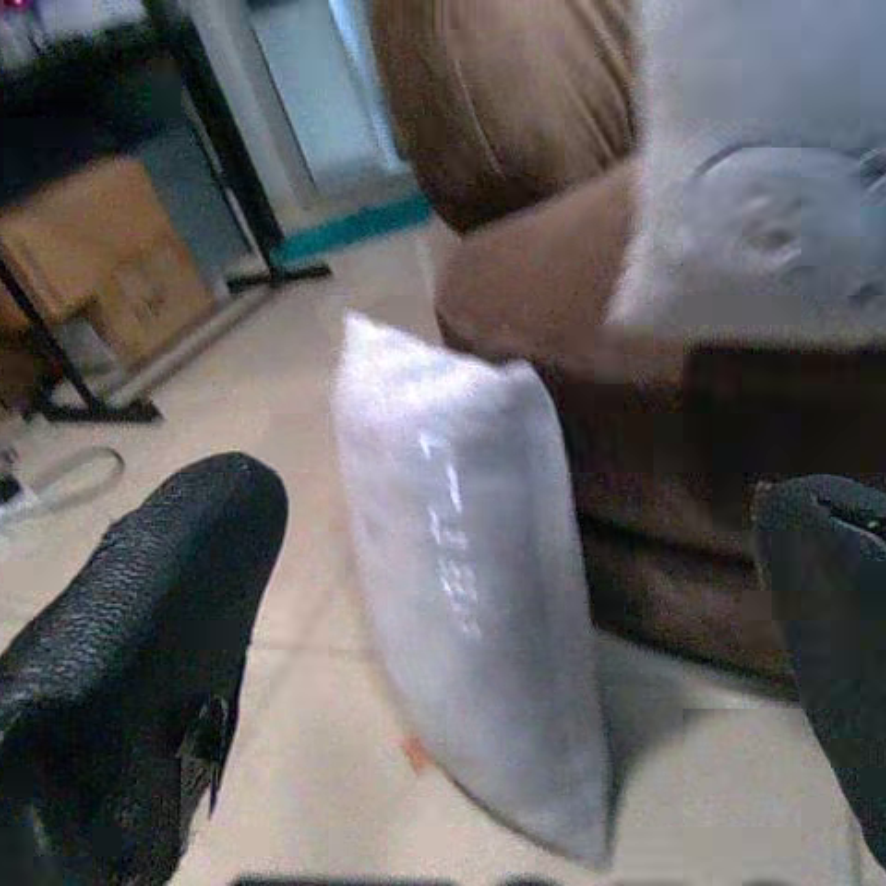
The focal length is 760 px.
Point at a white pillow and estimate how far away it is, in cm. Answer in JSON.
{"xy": [477, 574], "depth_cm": 50.1}
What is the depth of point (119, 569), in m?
0.069
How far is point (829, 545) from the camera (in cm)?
8.4
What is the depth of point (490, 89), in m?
0.662
